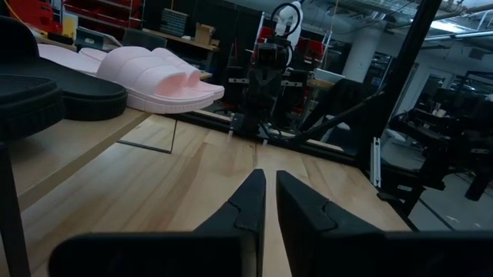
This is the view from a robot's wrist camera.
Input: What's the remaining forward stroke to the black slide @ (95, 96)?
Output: 5.5 inches
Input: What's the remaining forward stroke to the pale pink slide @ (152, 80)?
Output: 8.4 inches
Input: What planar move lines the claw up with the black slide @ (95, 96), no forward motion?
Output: 6.2 inches left, 0.6 inches up
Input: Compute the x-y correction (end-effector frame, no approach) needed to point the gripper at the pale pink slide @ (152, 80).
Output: 5.0 inches left, 0.8 inches up
